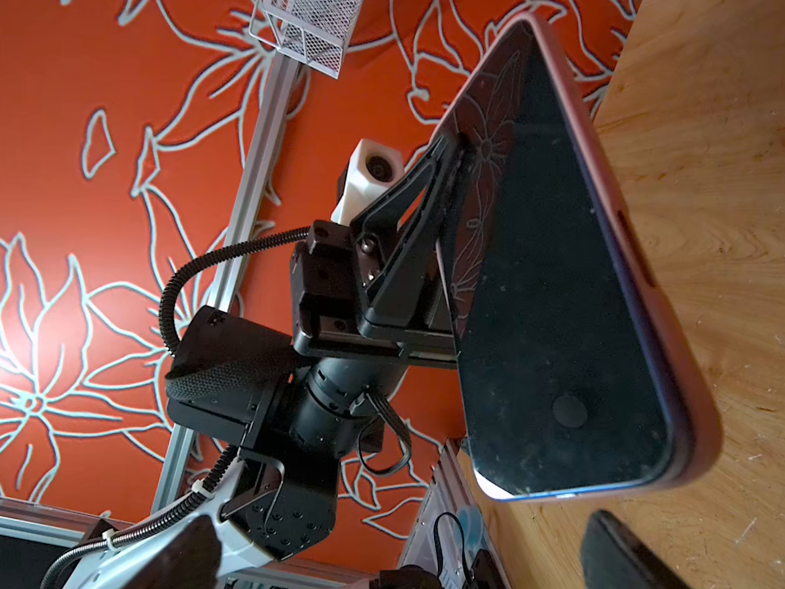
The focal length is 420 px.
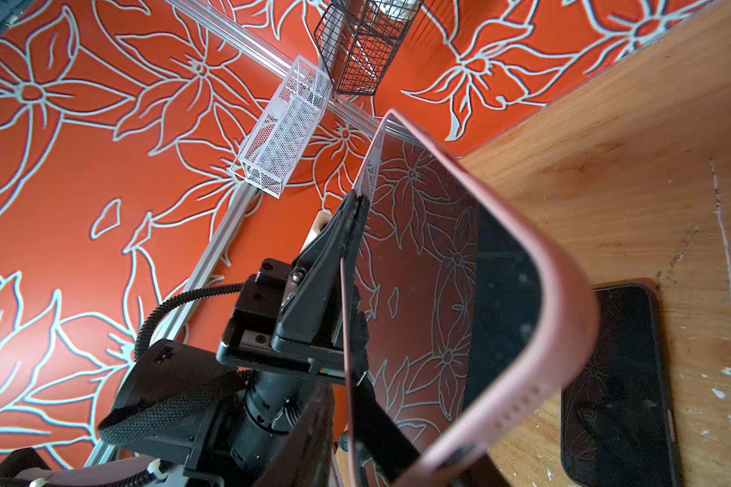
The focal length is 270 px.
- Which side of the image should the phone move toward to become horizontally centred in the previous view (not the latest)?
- Left.
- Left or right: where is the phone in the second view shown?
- Right.
